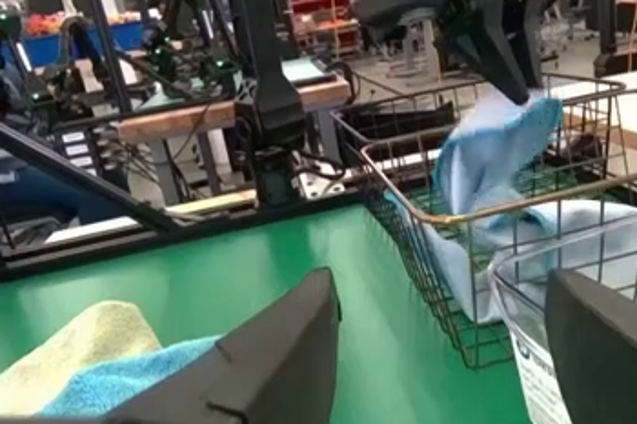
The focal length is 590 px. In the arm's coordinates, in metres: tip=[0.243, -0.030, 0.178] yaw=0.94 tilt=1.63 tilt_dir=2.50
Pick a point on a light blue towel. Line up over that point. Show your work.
Light blue towel: pixel (503, 148)
Going straight down, the gripper lands: below the image
Offset right in the image ≈ 0.068 m
Offset up in the image ≈ 0.319 m
Image right, in the arm's axes = (cos(yaw), sin(yaw)) = (cos(0.94), sin(0.94)) = (0.590, 0.808)
Image up, in the arm's axes = (-sin(yaw), cos(yaw)) = (-0.808, 0.590)
Move = offset right × image right + offset up × image up = 0.068 × (0.590, 0.808) + 0.319 × (-0.808, 0.590) = (-0.218, 0.243) m
New position = tip + move = (0.243, -0.030) + (-0.218, 0.243) = (0.025, 0.213) m
Length of the move = √((-0.218)² + 0.243²) = 0.326 m
Lined up already (within 0.02 m)? 0.326 ≥ 0.02, so no
